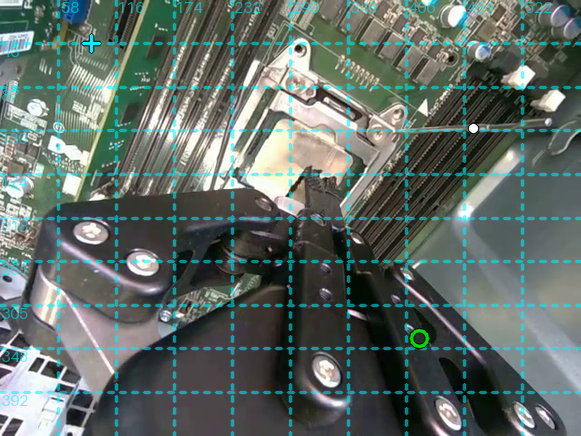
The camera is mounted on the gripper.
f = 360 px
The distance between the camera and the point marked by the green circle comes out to 8.2 centimeters.
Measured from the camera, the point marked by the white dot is 17.7 centimeters away.
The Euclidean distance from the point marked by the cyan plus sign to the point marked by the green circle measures 16.9 centimeters.
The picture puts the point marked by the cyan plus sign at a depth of 15.3 centimeters.
